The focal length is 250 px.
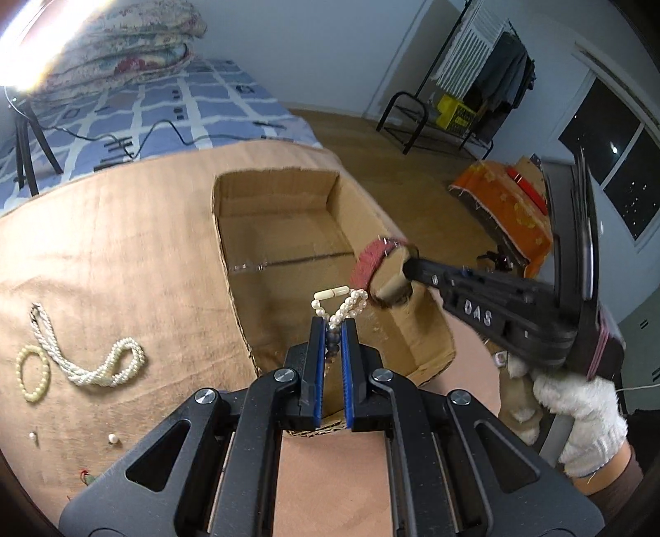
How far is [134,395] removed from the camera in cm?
14.0

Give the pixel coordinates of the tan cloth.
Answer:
(103, 256)

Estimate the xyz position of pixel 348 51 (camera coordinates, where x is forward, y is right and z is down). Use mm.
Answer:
(1262, 116, -1387)

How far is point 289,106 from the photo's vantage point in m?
1.458

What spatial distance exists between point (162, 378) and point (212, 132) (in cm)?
44.5

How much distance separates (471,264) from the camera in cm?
103.1

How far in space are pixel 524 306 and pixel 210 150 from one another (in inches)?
17.39

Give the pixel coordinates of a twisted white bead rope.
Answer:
(84, 376)

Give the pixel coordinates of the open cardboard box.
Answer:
(231, 264)

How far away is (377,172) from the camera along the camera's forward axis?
125.0 centimetres

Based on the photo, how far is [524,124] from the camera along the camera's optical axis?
6.034ft

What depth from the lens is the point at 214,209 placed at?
0.216 m

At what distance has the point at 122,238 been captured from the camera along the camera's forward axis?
0.710 ft

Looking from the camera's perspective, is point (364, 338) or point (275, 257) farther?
point (275, 257)

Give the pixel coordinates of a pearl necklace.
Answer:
[341,304]

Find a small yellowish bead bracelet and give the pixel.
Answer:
(33, 374)

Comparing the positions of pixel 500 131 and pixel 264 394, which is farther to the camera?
pixel 500 131

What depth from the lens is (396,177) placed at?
4.219 ft

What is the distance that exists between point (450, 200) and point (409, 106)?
96.7cm

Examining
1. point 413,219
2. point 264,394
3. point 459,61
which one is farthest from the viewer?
point 459,61

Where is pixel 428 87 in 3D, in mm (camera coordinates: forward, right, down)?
(1714, 851, -1511)

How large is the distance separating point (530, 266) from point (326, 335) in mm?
1530
